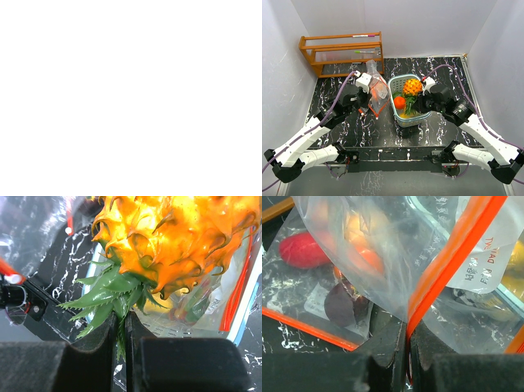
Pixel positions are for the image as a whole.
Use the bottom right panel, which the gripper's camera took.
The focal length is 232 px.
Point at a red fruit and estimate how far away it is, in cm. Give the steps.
Position in the image: (300, 250)
Edges: (288, 236), (312, 267)
Size in pixels = sqrt((312 - 288)^2 + (267 - 236)^2) = 39 px
Physical size ≈ 6.6 cm
Distance from the camera = focal length * physical size / size in pixels = 232 * 6.6 / 39 = 39.3 cm
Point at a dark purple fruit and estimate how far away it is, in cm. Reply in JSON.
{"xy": [339, 305], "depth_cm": 35.8}
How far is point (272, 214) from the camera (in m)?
0.457
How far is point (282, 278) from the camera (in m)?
0.428
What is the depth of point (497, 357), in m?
0.033
